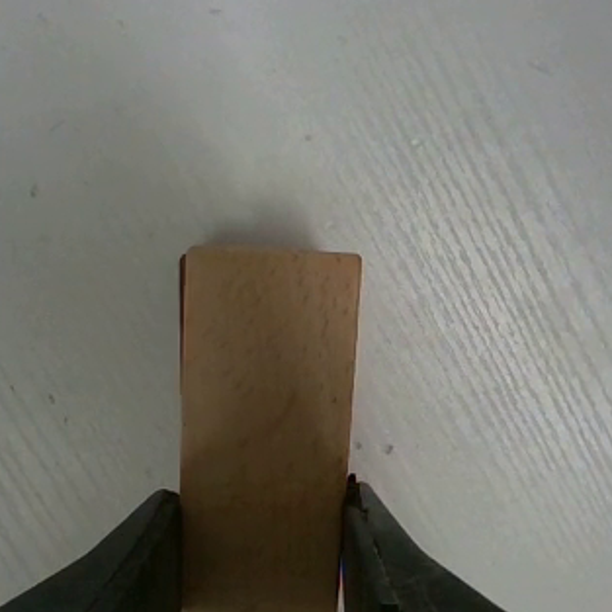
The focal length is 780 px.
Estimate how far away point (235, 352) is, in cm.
13.5
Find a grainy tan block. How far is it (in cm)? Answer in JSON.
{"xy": [268, 311], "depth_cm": 13.3}
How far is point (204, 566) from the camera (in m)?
0.142
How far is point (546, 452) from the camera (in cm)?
17.3
